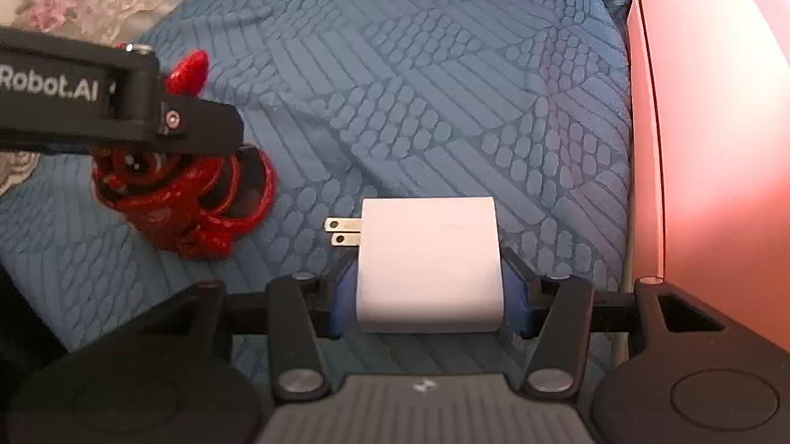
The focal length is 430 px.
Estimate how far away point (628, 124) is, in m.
0.23
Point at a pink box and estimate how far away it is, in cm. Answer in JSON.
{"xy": [752, 122], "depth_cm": 10.7}
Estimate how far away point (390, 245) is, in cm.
12.4
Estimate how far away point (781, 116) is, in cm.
9.1
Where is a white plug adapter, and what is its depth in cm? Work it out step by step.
Position in the image: (429, 263)
Endpoints: (423, 198), (425, 332)
Span in the image = sqrt((425 - 423)^2 + (332 - 198)^2) = 134 px
Actual span: about 4.1 cm
Distance = focal length * actual span / span in the image = 430 * 4.1 / 134 = 13.2 cm
